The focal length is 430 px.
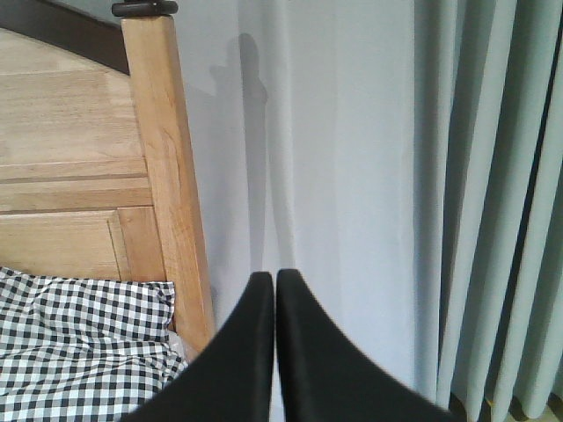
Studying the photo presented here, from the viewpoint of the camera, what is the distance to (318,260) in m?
0.820

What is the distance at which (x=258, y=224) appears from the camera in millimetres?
845

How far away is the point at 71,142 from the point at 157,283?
0.273 meters

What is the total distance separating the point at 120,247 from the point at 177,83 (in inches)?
11.66

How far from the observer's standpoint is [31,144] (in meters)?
0.689

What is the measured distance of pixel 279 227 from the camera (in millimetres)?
800

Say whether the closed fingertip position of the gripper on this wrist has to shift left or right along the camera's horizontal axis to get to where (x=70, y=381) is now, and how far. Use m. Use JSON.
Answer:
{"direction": "left", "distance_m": 0.282}

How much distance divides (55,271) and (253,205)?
368 millimetres

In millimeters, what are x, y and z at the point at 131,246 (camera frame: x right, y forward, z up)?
(-240, 746, -92)

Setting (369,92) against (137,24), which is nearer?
(137,24)

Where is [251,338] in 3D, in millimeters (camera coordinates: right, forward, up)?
(-4, 84, -28)

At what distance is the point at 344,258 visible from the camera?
2.770 ft

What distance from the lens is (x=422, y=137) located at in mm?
850

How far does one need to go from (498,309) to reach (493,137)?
1.296ft

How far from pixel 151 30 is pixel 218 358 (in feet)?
1.974

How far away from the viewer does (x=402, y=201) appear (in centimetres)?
79.8

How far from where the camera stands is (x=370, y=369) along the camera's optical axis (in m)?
0.073

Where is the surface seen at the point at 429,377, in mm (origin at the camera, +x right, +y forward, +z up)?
(370, 1041, -436)

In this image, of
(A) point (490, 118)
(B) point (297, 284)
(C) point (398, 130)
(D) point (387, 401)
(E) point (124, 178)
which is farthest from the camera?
(A) point (490, 118)

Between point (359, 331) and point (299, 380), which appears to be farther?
point (359, 331)

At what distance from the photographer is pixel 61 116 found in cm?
67.1

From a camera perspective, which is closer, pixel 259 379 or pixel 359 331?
pixel 259 379

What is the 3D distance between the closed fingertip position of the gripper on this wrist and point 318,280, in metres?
0.726

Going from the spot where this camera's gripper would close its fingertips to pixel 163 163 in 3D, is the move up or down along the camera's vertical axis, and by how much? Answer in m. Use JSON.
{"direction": "up", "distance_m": 0.075}

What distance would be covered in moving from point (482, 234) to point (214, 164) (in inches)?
23.69

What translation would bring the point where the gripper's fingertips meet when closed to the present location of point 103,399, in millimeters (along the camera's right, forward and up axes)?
(-227, 470, -247)

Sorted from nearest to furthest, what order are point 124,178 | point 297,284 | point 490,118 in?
point 297,284 < point 124,178 < point 490,118
